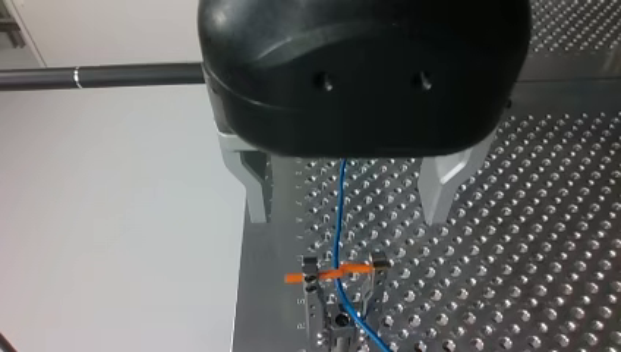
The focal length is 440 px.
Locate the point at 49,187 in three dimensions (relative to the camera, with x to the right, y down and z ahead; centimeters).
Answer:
(-26.4, -0.3, 44.3)

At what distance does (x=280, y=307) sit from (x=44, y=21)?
5.897 feet

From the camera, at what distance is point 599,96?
1.683 feet

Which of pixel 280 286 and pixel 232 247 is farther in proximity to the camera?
pixel 232 247

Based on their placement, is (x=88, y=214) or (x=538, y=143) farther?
(x=538, y=143)

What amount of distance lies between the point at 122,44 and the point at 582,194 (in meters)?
1.76

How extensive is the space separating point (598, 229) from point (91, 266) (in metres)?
0.43

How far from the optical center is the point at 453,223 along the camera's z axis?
393mm

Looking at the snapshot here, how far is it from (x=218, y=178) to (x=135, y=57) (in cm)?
156.3

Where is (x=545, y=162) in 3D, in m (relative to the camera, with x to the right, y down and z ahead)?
(0.227, -0.027, 0.442)

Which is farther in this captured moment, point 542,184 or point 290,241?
point 542,184

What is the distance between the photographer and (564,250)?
36.7 centimetres

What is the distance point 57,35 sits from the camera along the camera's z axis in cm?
170.4

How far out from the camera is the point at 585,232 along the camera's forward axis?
14.92 inches

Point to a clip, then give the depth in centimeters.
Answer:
(356, 269), 16.8 centimeters

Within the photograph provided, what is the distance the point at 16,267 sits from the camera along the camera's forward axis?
1.234 feet

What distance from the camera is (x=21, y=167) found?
460mm

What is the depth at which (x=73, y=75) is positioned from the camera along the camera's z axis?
0.62 meters
